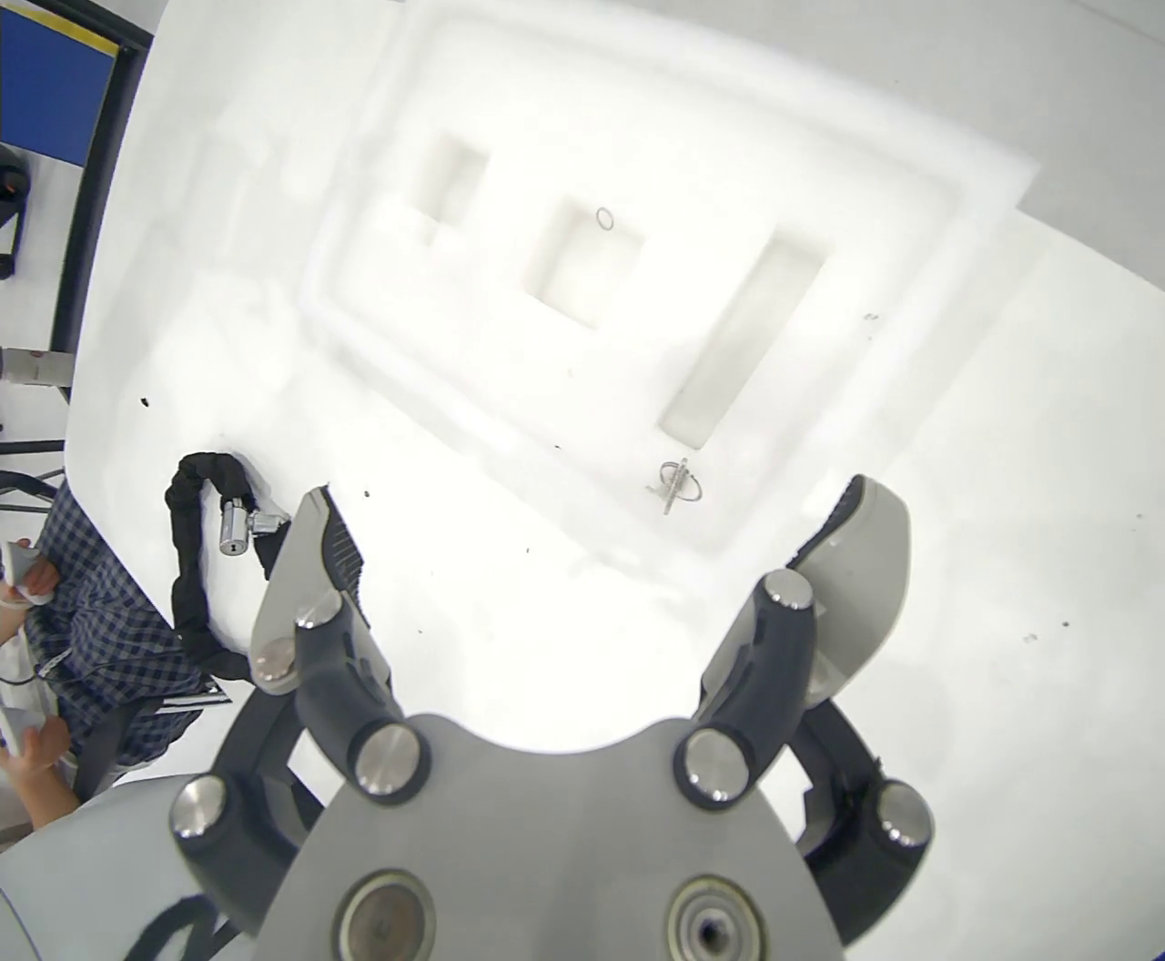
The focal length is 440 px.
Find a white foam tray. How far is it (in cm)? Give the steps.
Pixel: (604, 245)
Endpoints: (526, 500), (742, 42)
Size in the image = √((742 − 526)² + (500 − 42)²) = 506 px
Real size ≈ 24.7 cm
Distance = focal length × real size ÷ size in the image = 440 × 24.7 ÷ 506 = 21.5 cm
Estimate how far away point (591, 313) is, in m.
0.21
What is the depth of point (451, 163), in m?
0.23
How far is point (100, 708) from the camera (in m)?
0.60
